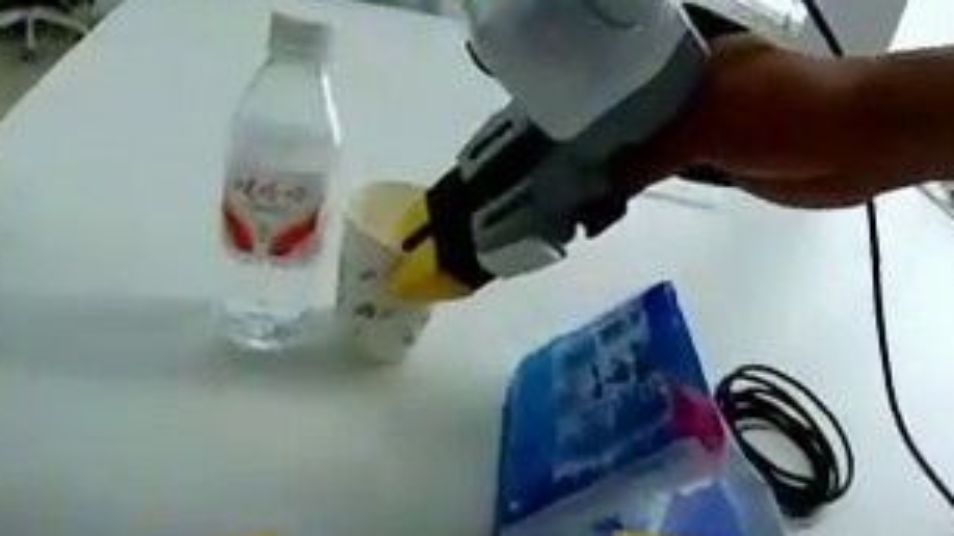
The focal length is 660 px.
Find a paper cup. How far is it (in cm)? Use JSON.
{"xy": [381, 325], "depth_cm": 33.4}
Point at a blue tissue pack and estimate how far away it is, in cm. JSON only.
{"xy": [618, 440], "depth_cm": 26.3}
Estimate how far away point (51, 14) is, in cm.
241.5
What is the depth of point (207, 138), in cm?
51.4
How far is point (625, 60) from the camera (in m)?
0.194
